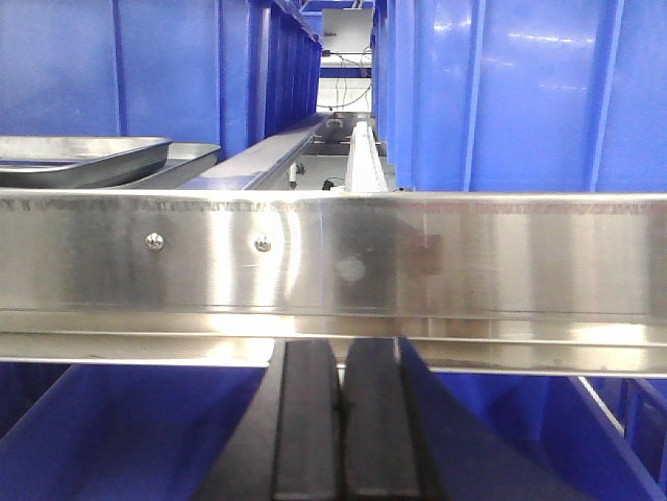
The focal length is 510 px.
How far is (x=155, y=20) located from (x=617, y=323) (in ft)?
1.404

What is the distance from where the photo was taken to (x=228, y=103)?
493 millimetres

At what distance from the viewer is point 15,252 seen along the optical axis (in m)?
0.265

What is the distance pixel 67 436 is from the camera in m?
0.784

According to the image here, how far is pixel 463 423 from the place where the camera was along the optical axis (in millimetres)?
78

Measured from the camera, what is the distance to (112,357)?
272 mm

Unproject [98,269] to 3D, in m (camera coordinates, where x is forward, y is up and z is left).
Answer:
(0.259, -0.018, 0.117)

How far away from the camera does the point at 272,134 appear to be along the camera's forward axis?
0.637 metres

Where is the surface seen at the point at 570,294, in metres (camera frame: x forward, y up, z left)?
(0.260, -0.031, -0.120)

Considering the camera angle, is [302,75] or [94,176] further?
[302,75]

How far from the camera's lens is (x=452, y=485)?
2.49 inches

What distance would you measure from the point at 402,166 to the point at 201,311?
0.156m

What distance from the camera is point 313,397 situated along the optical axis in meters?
0.089

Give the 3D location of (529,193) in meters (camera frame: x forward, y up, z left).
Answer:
(0.229, 0.018, -0.087)

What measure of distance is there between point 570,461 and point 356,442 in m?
0.875

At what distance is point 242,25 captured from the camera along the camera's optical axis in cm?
47.2

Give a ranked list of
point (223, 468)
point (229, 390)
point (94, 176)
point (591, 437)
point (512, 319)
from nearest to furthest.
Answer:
point (223, 468) < point (512, 319) < point (94, 176) < point (591, 437) < point (229, 390)

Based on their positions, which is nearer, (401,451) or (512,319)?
(401,451)

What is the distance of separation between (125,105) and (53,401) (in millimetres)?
498

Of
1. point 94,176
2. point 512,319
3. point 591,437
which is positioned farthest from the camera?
point 591,437

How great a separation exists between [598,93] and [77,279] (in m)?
0.284

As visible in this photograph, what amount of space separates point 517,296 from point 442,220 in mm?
54

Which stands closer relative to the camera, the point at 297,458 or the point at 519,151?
the point at 297,458
